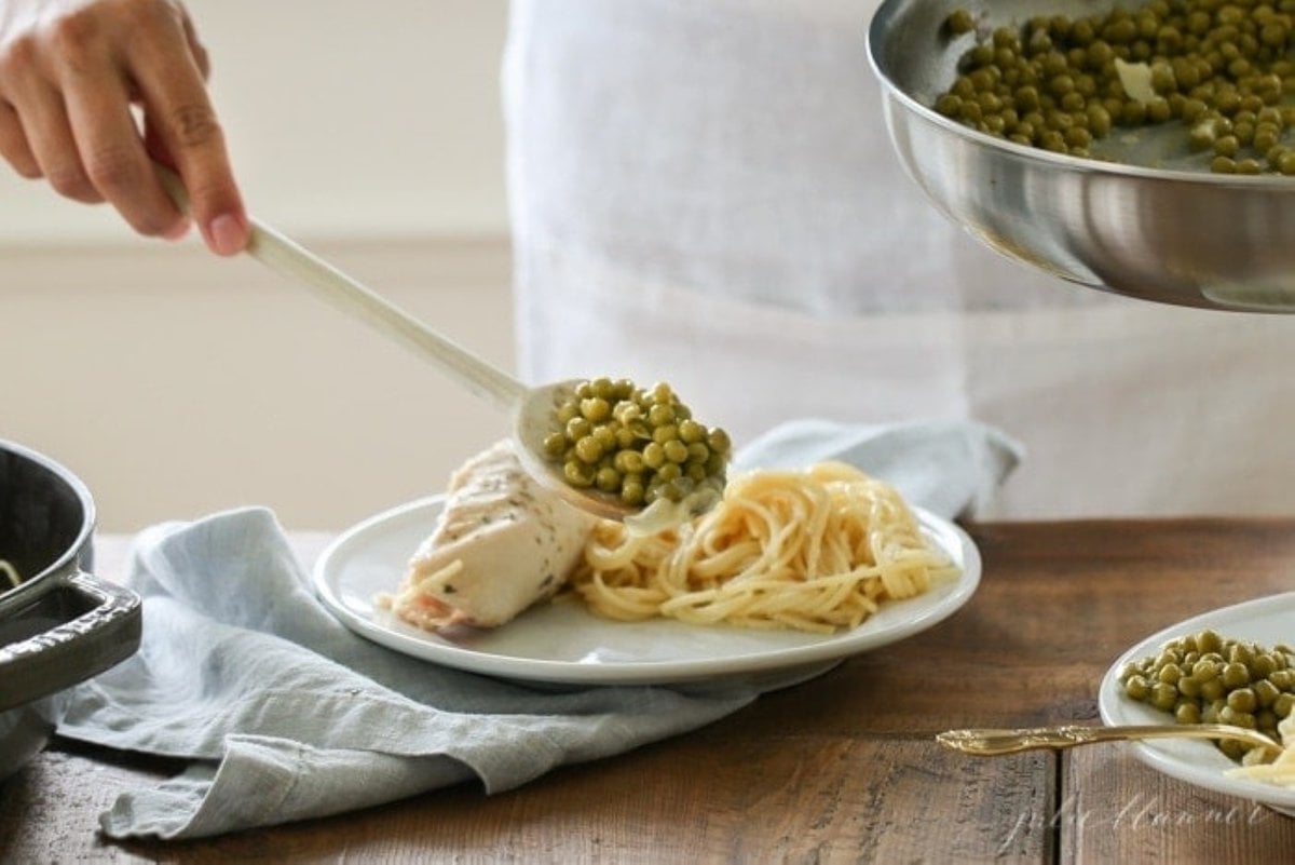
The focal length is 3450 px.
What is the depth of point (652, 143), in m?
1.833
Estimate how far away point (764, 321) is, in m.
1.839
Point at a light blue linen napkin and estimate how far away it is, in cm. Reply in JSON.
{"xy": [377, 701], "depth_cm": 134.8}
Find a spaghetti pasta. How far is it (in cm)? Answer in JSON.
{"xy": [766, 556], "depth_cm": 145.0}
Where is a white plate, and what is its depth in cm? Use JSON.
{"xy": [609, 642], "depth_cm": 141.0}
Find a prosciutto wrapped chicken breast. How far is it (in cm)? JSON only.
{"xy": [491, 546], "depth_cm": 142.0}
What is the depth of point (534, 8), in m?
1.862
